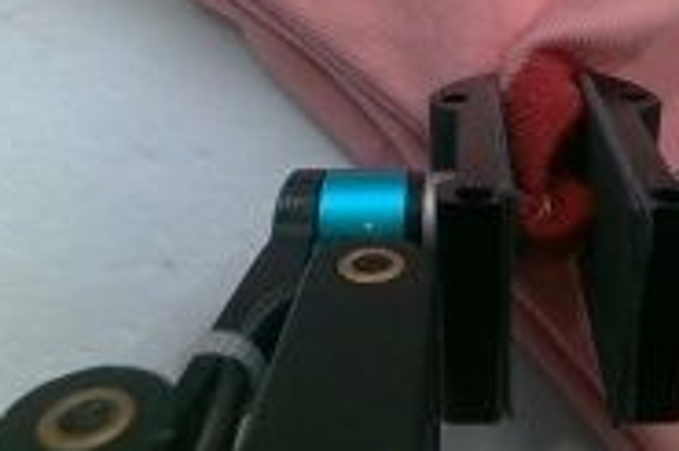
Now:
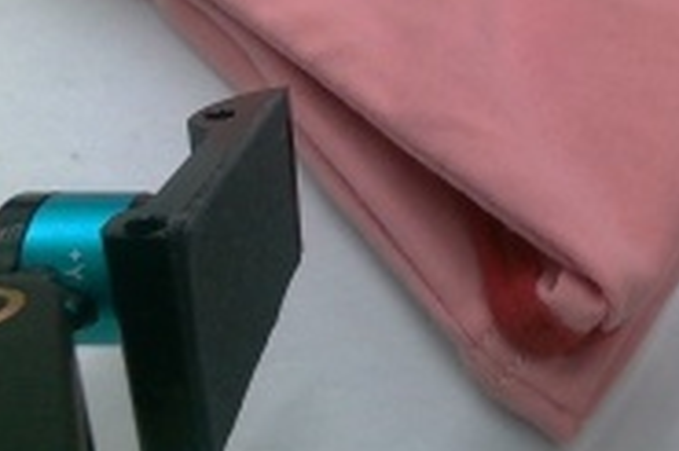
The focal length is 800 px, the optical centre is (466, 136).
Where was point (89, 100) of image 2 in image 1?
[173, 179]
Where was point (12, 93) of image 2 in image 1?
[67, 163]
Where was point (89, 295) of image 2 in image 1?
on the gripper
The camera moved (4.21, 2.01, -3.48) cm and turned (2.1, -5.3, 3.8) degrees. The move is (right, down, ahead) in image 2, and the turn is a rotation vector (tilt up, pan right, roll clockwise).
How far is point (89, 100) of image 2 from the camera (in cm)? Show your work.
Same point in image 1: (173, 179)
Lens distortion: small
With the camera's turn undone = (173, 179) rotated by (-2.1, 5.3, -3.8) degrees = (258, 223)
Shift in x = 258 - 89 = 169 px
Pixels from centre = 258 - 466 = -208 px
Depth = (focal length * move right - pixels from centre * move ahead) / shift = (800 * 4.21 - (-208) * (-3.48)) / 169 = (3368 - 723.84) / 169 = 2644.16 / 169 = 15.6 cm
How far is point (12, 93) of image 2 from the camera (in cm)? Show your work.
Same point in image 1: (67, 163)
Lens distortion: small
With the camera's turn undone = (67, 163) rotated by (-2.1, 5.3, -3.8) degrees = (158, 214)
Shift in x = 158 - 12 = 146 px
Pixels from centre = 158 - 466 = -308 px
Depth = (focal length * move right - pixels from centre * move ahead) / shift = (800 * 4.21 - (-308) * (-3.48)) / 146 = (3368 - 1071.84) / 146 = 2296.16 / 146 = 15.7 cm
